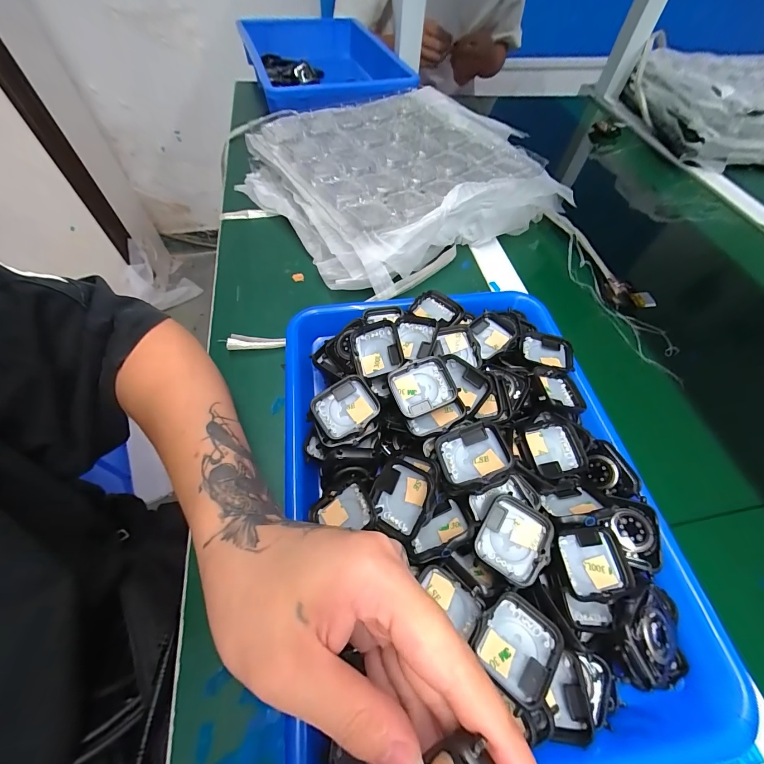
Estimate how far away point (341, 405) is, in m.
0.235
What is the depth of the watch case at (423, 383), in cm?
24.1
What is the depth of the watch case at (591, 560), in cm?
20.5
